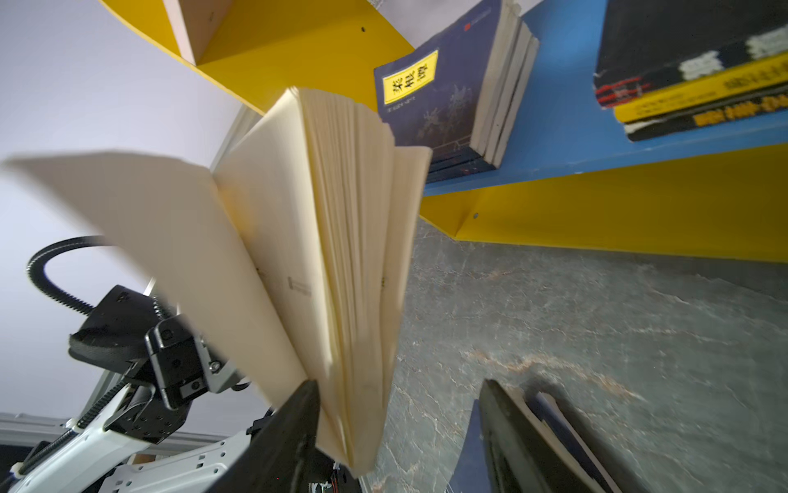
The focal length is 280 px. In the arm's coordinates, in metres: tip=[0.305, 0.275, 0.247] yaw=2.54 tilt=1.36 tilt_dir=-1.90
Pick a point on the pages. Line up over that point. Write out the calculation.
Pages: at (332, 256)
Where the gripper would land: (646, 456)
Offset right in the image ≈ 0.012 m (measured in the arm's xy plane; from this camera angle, the point appears left of the landing spot)
Offset up in the image ≈ 0.031 m
Image right, in the arm's axes = (cos(yaw), sin(yaw)) = (cos(2.54), sin(2.54)) = (-0.824, 0.566)
Image up, in the arm's axes = (-sin(yaw), cos(yaw)) = (-0.566, -0.824)
Move = offset right × image right + offset up × image up = 0.012 × (-0.824, 0.566) + 0.031 × (-0.566, -0.824) = (-0.027, -0.019) m
Goal = tip + move = (0.305, 0.275) + (-0.027, -0.019) = (0.278, 0.256) m
Length of the move = √((-0.027)² + (-0.019)²) = 0.033 m
Lined up before the move (within 0.02 m)? 0.033 ≥ 0.02, so no
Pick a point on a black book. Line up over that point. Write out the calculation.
Black book: at (690, 63)
Where the gripper would land: (646, 456)
Offset right in the image ≈ 0.129 m
Offset up in the image ≈ 0.096 m
Image right, in the arm's axes = (cos(yaw), sin(yaw)) = (cos(2.54), sin(2.54)) = (-0.824, 0.566)
Image up, in the arm's axes = (-sin(yaw), cos(yaw)) = (-0.566, -0.824)
Move = offset right × image right + offset up × image up = 0.129 × (-0.824, 0.566) + 0.096 × (-0.566, -0.824) = (-0.161, -0.006) m
Goal = tip + move = (0.305, 0.275) + (-0.161, -0.006) = (0.144, 0.269) m
Length of the move = √((-0.161)² + (-0.006)²) = 0.161 m
Lined up before the move (within 0.02 m)? 0.161 ≥ 0.02, so no
